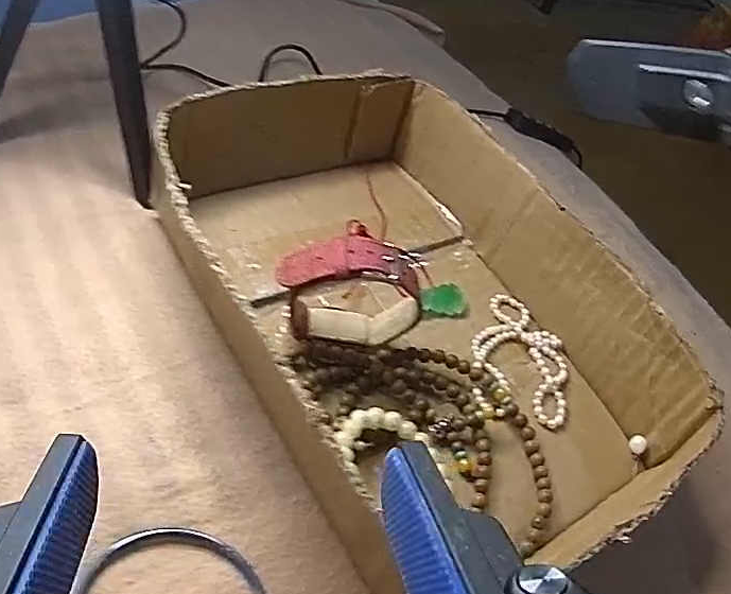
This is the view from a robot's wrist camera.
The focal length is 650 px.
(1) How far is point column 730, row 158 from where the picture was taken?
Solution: 143.1 cm
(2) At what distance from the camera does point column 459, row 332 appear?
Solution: 32.8 cm
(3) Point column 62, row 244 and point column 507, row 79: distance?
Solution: 121.1 cm
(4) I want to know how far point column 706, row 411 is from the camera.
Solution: 26.6 cm
